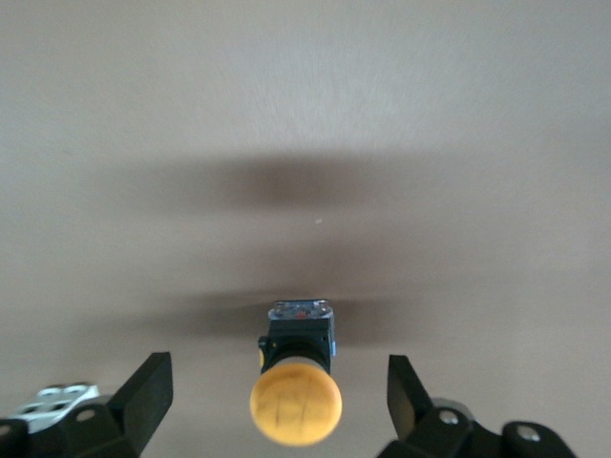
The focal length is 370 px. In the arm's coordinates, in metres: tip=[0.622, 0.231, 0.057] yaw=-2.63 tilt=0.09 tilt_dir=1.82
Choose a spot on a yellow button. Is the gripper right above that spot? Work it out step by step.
Yellow button: pixel (295, 405)
Spot straight below the gripper: (283, 364)
Offset right in the picture ~ 0.005 m
Offset up in the picture ~ -0.007 m
Picture right, in the arm's axes = (cos(yaw), sin(yaw)) = (cos(-2.63), sin(-2.63)) = (-0.872, -0.490)
Picture up, in the arm's axes = (-sin(yaw), cos(yaw)) = (0.490, -0.872)
Move = offset right * picture right + offset up * picture up = 0.005 * (-0.872, -0.490) + (-0.007) * (0.490, -0.872) = (-0.008, 0.004) m
Target = tip + move = (0.622, 0.231) + (-0.008, 0.004) = (0.614, 0.235) m
Length of the move = sqrt((-0.008)**2 + 0.004**2) = 0.009 m
Lined up (within 0.02 m)? 0.009 < 0.02, so yes
